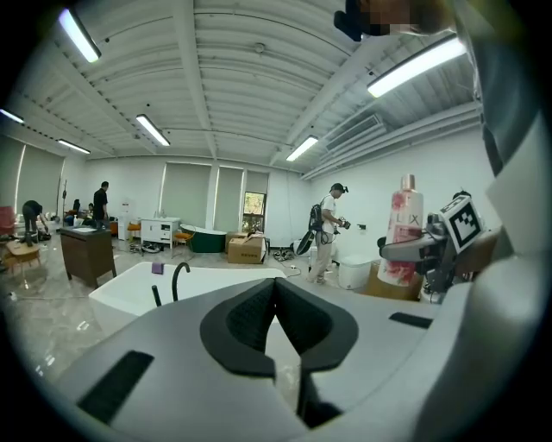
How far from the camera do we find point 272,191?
4.127 m

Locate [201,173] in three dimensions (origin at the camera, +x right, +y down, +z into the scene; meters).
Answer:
(-2.197, -1.330, 3.453)

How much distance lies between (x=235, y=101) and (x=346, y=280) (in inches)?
131.64

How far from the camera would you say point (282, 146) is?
2834 millimetres

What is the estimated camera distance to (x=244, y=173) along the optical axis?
12.685 feet

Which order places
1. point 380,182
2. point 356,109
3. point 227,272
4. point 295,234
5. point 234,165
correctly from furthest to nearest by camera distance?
1. point 295,234
2. point 234,165
3. point 380,182
4. point 356,109
5. point 227,272

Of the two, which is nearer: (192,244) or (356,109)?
(356,109)

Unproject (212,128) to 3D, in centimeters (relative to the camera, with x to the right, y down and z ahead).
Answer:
(-128.1, -183.7, 219.8)

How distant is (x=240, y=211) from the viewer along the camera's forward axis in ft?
12.855

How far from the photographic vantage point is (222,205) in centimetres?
374.2

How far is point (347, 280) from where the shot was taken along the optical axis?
1.841 metres

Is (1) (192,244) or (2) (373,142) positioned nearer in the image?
(2) (373,142)

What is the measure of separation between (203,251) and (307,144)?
3420 mm

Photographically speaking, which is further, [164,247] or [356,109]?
[164,247]

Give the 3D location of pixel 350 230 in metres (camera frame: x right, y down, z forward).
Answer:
(1.745, 0.288, 2.748)

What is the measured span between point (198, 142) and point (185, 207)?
187.6 cm

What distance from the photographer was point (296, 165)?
393.1 centimetres

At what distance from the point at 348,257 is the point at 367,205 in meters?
1.172

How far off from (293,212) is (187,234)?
10.408 feet

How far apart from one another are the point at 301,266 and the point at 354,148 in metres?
2.725

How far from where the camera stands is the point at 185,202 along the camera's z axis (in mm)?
3360

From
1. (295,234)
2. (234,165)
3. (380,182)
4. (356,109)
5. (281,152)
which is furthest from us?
(295,234)

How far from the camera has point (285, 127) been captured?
2197 mm
